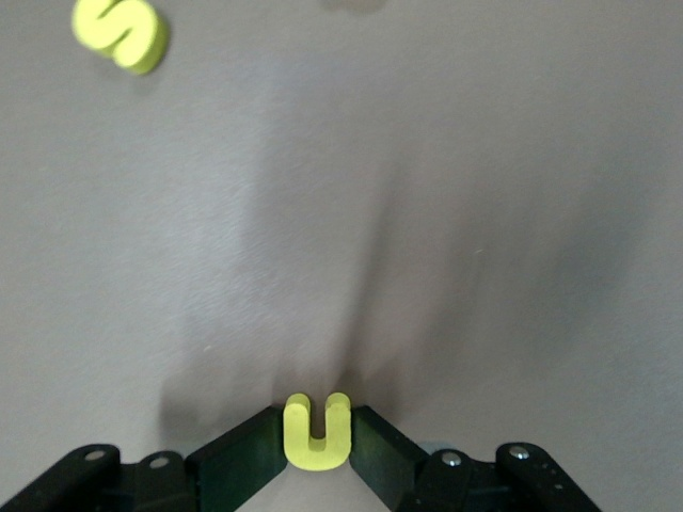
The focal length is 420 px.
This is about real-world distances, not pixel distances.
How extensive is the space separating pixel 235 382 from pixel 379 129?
0.099 meters

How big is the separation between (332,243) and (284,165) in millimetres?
30

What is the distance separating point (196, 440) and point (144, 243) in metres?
0.071

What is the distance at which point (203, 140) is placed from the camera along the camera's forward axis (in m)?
0.136

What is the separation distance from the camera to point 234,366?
14.2 cm

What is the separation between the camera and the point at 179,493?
9.4 cm

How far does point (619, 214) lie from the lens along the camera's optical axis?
13.8cm

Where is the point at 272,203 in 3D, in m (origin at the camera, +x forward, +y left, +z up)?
(0.138, 0.024, 0.019)

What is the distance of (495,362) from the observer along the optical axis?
0.142 meters

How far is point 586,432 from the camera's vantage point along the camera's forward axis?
0.475 ft

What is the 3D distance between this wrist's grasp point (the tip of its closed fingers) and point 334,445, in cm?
2.9

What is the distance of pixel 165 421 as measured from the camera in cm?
14.4

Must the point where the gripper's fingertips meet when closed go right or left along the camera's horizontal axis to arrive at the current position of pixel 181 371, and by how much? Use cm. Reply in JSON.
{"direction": "left", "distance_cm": 4.6}

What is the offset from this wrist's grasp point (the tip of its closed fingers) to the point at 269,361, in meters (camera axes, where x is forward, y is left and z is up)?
(-0.022, 0.016, 0.028)

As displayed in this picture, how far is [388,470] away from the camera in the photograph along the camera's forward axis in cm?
10.7

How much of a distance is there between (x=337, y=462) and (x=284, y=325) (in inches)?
1.91

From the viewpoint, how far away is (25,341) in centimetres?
14.1

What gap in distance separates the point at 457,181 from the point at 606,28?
6.9 centimetres

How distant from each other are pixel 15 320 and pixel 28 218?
0.036 meters

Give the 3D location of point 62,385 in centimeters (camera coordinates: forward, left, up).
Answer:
(14.3, 9.8, -4.3)

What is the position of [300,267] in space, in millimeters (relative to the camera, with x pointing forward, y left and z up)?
(139, 15, -2)
